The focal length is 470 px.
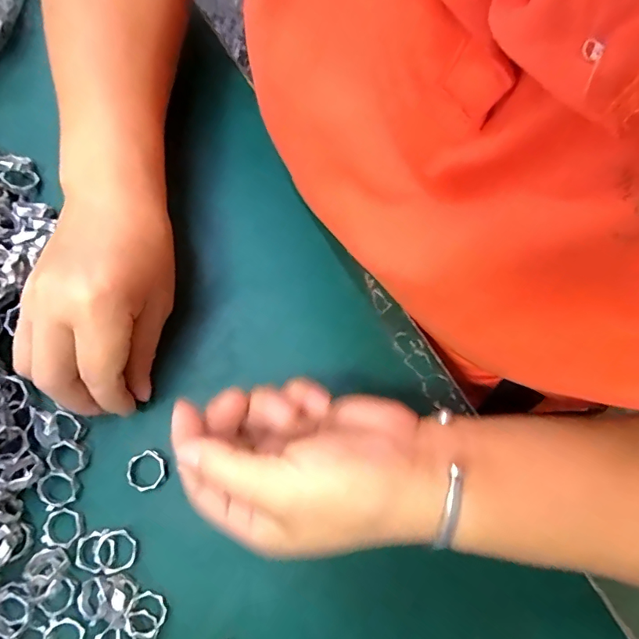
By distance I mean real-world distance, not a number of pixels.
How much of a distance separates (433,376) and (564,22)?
18.7cm

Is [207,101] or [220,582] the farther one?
[207,101]

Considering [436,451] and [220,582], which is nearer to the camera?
[436,451]

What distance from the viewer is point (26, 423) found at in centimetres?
25.7

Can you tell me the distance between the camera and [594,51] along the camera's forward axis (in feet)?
0.387

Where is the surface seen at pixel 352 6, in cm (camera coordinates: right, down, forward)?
(1.2, -11.6, 18.2)

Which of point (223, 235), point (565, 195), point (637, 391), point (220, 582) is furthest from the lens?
point (223, 235)

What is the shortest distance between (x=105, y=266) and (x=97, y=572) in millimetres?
163

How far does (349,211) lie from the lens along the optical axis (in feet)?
0.750

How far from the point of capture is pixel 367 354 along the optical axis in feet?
0.903

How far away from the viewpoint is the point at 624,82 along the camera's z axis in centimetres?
11.5

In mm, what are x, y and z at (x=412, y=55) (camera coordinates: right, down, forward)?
(33, -95, 176)

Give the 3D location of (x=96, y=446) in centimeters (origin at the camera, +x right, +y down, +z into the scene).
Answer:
(-13.0, 7.4, 26.0)

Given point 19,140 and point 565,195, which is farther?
point 19,140

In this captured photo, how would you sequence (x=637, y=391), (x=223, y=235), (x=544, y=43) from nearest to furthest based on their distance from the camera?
1. (x=544, y=43)
2. (x=637, y=391)
3. (x=223, y=235)

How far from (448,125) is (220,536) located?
9.01 inches

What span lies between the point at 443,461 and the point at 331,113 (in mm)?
157

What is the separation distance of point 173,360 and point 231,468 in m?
0.112

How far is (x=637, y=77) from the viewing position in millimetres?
113

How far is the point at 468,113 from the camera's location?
0.557 feet

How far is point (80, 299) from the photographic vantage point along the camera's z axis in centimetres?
20.5

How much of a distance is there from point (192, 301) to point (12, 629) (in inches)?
7.92

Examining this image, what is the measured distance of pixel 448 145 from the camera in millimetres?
179
